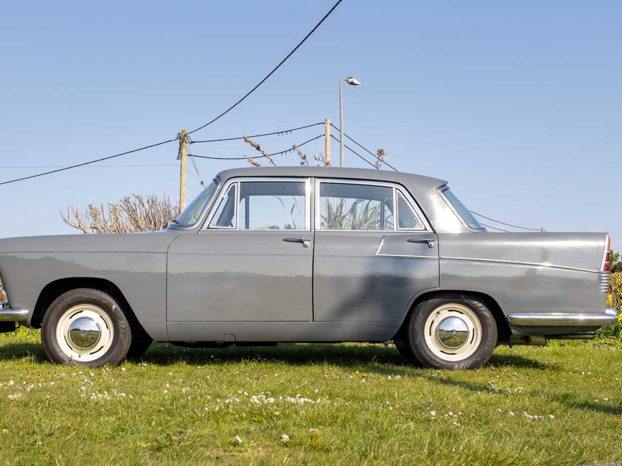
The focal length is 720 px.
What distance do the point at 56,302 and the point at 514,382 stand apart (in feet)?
13.4

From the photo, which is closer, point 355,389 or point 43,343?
point 355,389

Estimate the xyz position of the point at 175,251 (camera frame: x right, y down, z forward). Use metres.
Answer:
(-1.22, 0.17, 6.49)

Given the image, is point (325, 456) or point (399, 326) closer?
point (325, 456)

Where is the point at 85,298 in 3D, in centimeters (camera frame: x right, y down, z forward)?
(-204, 59, 651)

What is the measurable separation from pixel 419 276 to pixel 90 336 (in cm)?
302

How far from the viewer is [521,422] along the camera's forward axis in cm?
423

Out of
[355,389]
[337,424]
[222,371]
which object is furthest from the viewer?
[222,371]

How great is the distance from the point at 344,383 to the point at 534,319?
1954 mm

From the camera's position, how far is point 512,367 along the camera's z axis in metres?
7.03

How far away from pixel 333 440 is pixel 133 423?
3.65 feet

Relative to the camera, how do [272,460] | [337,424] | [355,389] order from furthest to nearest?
[355,389]
[337,424]
[272,460]

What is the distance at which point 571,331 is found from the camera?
6552 mm

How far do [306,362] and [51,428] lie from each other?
3654mm

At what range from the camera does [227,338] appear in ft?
21.3

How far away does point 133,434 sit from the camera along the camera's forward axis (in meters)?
3.68

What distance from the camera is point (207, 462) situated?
10.7ft

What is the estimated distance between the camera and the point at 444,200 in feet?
22.5

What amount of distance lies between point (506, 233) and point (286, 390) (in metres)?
2.74

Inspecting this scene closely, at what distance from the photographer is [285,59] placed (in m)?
18.4

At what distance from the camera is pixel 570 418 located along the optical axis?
4472 millimetres

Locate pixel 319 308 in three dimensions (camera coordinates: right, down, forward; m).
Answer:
(0.08, 0.68, 6.47)
